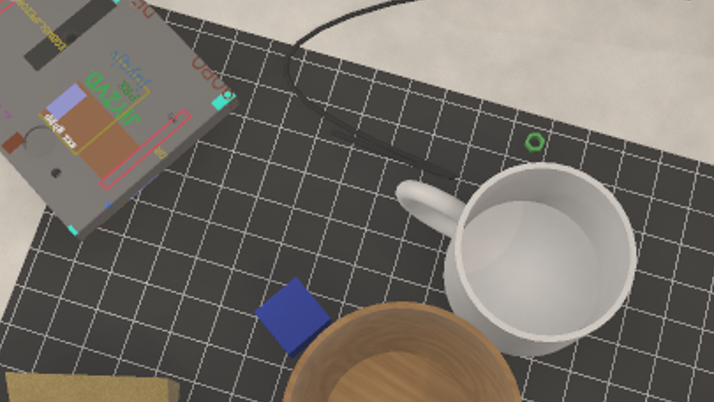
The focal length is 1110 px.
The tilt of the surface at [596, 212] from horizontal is 90°.
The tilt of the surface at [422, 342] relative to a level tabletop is 73°.
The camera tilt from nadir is 13°.
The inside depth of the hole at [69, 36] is 0.7 centimetres.
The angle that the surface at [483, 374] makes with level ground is 77°.
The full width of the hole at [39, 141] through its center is 1.8 centimetres.
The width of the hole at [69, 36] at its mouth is 0.8 centimetres.
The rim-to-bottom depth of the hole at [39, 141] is 0.3 centimetres.
